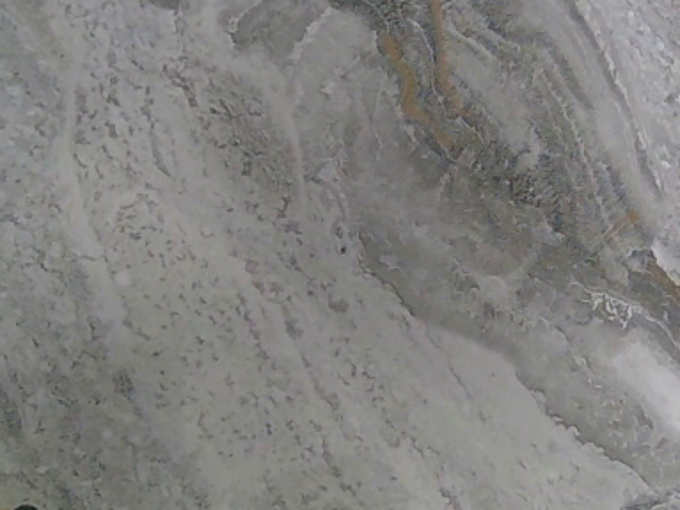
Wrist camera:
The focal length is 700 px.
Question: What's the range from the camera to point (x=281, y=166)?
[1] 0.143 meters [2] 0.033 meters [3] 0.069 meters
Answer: 1

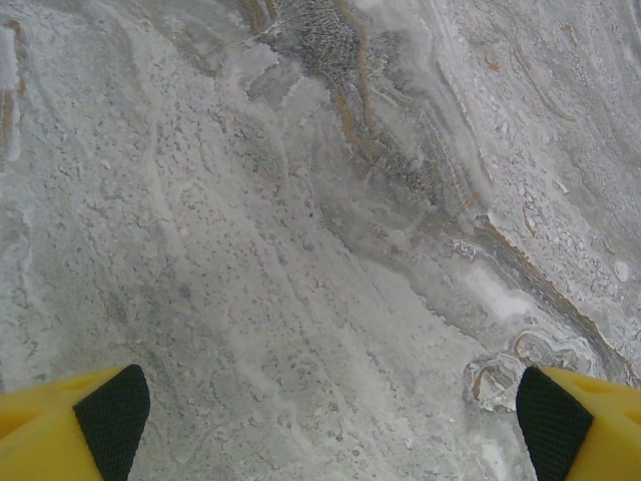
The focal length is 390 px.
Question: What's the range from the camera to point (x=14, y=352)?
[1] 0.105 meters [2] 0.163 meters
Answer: 1

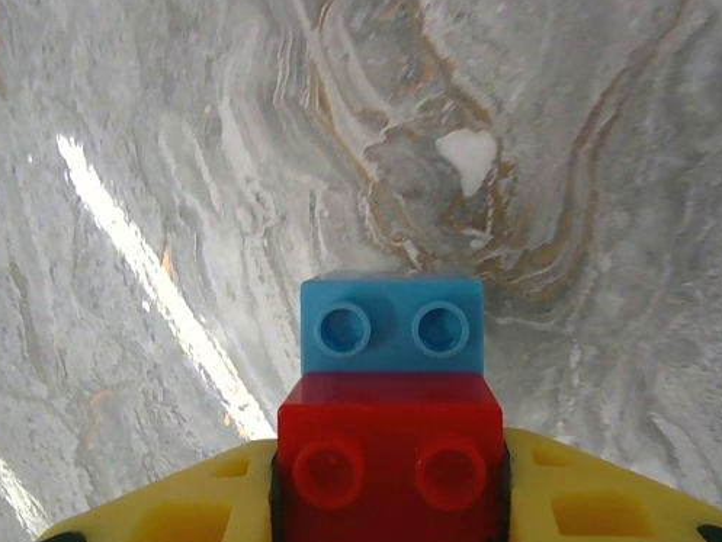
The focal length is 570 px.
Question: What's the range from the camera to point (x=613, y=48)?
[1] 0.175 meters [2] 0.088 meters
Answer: 1

